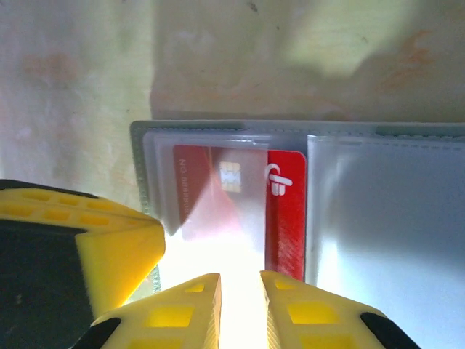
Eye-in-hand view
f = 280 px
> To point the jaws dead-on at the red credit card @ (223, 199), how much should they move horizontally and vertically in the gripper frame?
Left by 0.6 centimetres and up by 1.8 centimetres
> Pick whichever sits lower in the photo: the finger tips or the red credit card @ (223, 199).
The finger tips
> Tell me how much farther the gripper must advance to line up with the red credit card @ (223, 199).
Roughly 2.5 centimetres
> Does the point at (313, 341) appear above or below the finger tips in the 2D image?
Below
